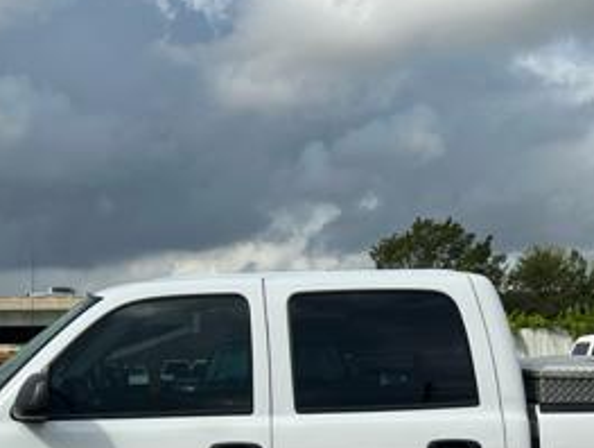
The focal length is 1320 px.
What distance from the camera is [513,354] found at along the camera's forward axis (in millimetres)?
5375

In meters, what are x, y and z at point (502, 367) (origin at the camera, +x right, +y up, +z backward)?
(0.83, -0.58, -5.30)

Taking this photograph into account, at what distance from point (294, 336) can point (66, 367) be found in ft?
3.04

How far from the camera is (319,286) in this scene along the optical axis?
549cm

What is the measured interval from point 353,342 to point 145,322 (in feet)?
2.80

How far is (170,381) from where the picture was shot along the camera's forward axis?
5.27 m

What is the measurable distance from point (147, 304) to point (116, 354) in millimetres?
248

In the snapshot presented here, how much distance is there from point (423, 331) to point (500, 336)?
0.32 m

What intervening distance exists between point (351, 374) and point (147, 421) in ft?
2.76

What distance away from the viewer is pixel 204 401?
5.23m

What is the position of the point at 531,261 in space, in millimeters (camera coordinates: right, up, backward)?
(12646, -2025, -70812)

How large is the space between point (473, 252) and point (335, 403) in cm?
6598

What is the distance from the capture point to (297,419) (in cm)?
517

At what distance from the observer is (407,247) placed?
7198cm

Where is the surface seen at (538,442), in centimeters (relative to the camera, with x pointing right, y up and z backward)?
(96, -86, -516)

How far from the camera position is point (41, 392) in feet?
16.5

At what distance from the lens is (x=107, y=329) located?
5327 mm

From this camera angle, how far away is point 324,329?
17.7 feet
